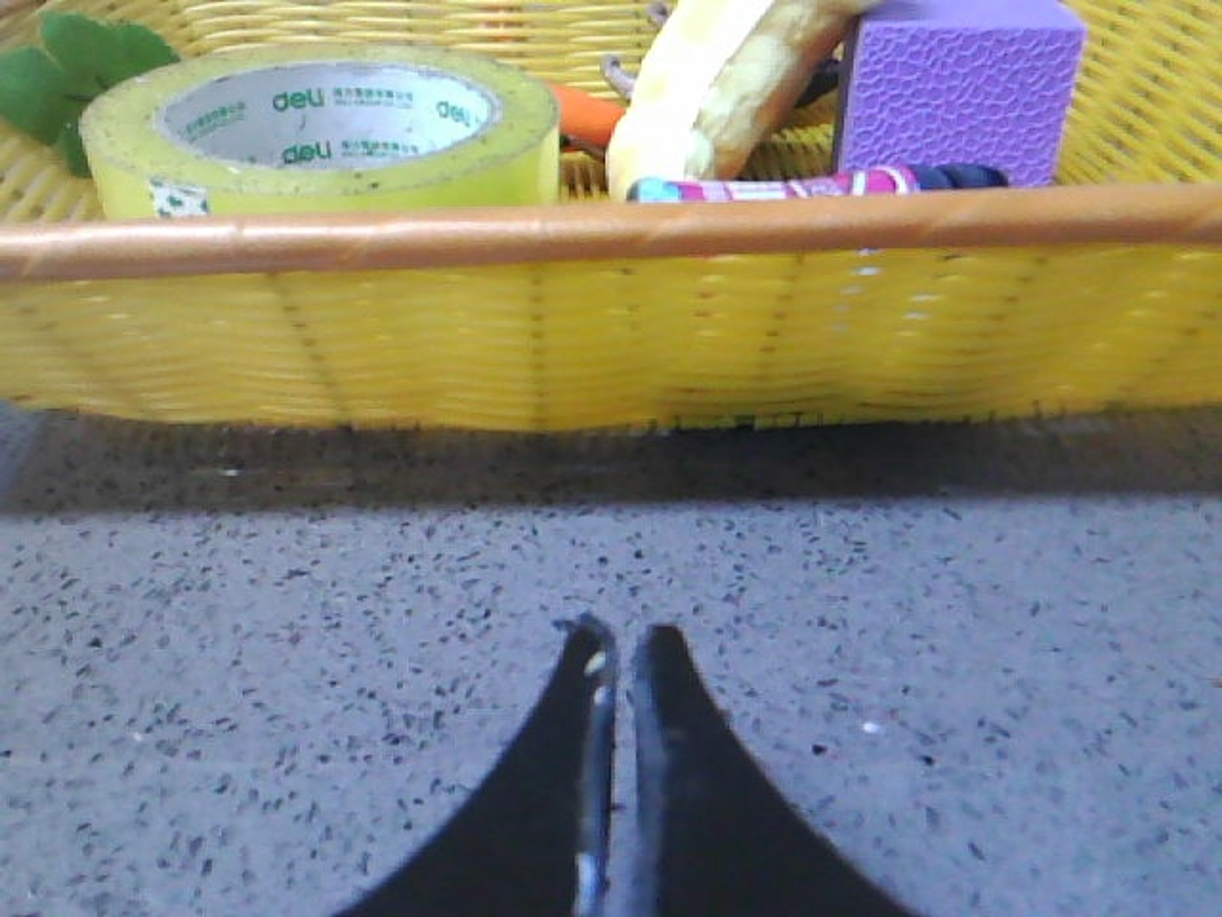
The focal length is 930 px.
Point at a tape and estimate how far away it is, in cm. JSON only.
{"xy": [298, 128], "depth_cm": 26.6}
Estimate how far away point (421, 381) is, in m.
0.189
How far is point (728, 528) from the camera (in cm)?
19.7
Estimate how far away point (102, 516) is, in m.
0.196
